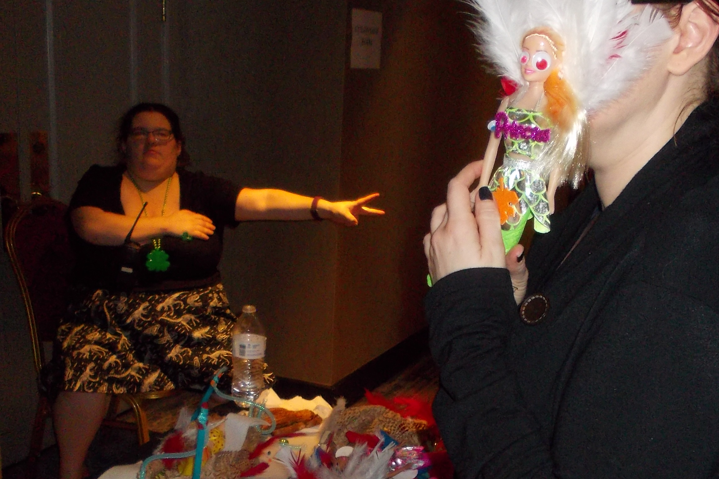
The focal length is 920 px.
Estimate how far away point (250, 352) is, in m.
1.80
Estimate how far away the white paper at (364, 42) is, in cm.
367.6
